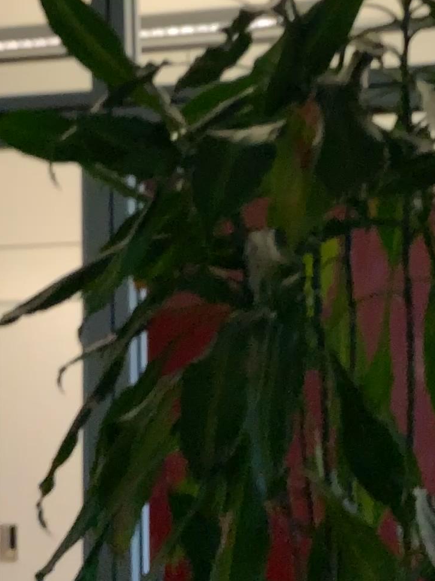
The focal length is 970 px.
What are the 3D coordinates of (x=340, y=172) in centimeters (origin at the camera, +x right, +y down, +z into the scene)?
(11, -11, 88)

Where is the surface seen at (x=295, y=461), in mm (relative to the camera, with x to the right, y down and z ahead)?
(85, 185, 1064)

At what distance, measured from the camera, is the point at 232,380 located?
864mm

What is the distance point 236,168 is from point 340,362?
39 cm

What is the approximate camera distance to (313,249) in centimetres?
101

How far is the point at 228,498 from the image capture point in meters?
0.80

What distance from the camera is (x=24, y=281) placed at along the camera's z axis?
3.98m

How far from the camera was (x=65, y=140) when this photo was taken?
3.42 ft

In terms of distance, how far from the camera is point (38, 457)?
3649mm

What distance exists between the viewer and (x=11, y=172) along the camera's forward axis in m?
4.45

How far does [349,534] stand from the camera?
94 cm

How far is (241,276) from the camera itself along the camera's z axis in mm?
1014

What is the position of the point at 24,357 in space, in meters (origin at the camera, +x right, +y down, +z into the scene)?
(-0.72, 0.25, 3.69)
